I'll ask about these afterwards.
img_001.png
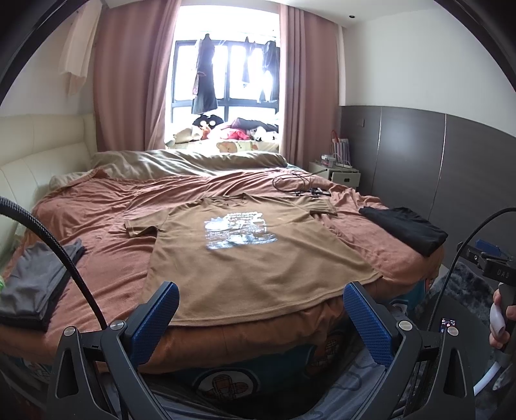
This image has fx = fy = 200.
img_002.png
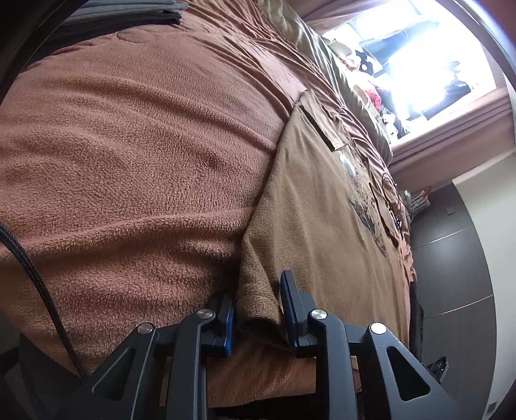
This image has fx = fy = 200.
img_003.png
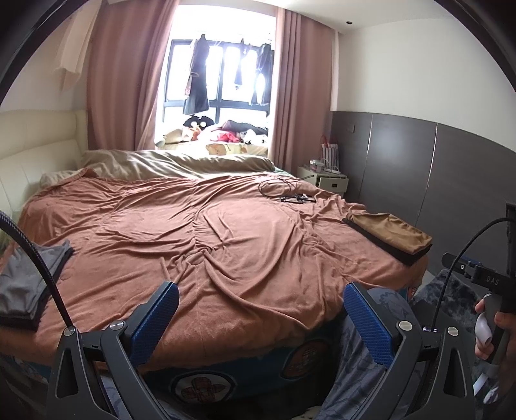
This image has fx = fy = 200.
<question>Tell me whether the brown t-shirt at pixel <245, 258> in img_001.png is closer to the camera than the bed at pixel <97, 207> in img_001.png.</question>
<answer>yes</answer>
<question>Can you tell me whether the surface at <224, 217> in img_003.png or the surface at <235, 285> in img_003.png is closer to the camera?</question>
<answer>the surface at <235, 285> in img_003.png</answer>
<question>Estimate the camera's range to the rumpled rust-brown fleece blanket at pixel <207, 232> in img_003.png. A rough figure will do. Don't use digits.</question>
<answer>twenty-three inches</answer>
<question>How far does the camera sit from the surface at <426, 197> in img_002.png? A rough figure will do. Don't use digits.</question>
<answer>fifty-eight inches</answer>
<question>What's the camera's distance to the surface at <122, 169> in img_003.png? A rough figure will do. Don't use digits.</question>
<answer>thirty-nine inches</answer>
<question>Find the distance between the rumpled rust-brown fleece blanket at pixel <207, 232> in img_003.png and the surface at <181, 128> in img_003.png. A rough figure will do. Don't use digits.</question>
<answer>fifty-nine inches</answer>
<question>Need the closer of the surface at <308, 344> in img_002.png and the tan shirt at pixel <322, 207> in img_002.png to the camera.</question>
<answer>the surface at <308, 344> in img_002.png</answer>
